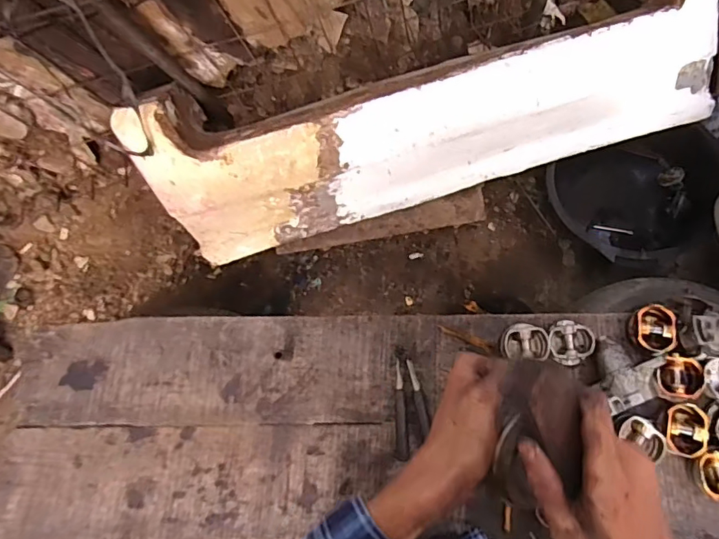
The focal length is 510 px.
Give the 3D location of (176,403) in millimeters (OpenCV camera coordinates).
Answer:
(-280, 209, 901)

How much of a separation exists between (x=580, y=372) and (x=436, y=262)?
63.0 cm

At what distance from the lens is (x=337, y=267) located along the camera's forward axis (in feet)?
4.64

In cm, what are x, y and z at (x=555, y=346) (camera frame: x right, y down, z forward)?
(32.1, 12.4, 79.6)

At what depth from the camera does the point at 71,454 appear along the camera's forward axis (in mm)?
902

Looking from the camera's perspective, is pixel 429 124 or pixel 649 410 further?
pixel 429 124

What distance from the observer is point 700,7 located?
979 millimetres

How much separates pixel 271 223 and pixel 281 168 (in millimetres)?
166

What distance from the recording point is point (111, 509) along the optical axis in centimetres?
87.2

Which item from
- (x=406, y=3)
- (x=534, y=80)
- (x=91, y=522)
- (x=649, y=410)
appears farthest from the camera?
(x=406, y=3)

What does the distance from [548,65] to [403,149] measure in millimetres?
378

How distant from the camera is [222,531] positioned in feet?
2.77

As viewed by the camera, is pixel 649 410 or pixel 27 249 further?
pixel 27 249

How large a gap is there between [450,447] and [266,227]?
998 millimetres

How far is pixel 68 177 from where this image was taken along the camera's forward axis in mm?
1419

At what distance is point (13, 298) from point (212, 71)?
775 millimetres

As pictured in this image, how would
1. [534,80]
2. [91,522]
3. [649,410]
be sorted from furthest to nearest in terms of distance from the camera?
[534,80] → [91,522] → [649,410]

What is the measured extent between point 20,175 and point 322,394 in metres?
1.00

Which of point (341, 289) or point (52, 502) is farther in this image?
point (341, 289)

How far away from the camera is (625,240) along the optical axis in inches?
51.10

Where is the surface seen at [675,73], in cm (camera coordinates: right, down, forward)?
(76.2, -47.3, 107.9)

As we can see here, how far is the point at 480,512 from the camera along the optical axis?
0.78 metres

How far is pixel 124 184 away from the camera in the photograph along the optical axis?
145.3cm
